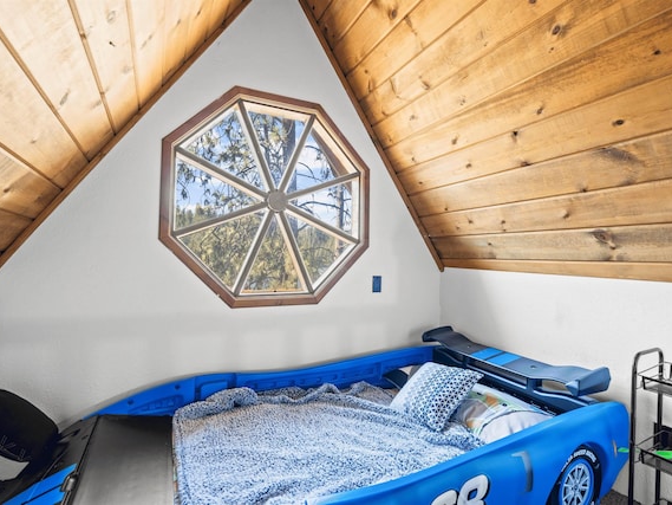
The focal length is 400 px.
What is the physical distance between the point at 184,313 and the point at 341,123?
5.12 ft

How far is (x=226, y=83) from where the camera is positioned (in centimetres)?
229

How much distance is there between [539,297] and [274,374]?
5.29 ft

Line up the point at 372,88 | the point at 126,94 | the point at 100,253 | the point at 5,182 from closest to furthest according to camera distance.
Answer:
the point at 5,182 < the point at 126,94 < the point at 100,253 < the point at 372,88

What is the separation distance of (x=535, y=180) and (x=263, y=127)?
1.61 meters

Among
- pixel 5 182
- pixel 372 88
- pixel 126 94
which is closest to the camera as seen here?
pixel 5 182

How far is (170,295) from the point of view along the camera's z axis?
2.17m

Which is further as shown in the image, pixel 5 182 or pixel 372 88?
pixel 372 88

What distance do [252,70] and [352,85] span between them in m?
0.66

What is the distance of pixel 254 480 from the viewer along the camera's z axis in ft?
4.99

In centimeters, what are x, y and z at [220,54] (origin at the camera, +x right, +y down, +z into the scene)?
(-66, -113, 227)

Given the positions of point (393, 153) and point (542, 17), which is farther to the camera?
point (393, 153)

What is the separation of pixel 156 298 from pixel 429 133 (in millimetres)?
1765

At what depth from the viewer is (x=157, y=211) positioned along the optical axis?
2.14 meters

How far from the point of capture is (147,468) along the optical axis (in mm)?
1564

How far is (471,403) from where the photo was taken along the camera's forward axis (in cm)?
209

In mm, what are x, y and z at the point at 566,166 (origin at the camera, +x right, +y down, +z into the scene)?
(1023, -383, 1761)

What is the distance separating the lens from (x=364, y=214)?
2735 millimetres

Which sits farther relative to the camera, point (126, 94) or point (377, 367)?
point (377, 367)

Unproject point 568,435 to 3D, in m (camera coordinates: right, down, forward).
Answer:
(0.94, 0.74, 1.60)

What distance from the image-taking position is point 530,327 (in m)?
2.36

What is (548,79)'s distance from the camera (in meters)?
1.58

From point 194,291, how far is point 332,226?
3.27 ft
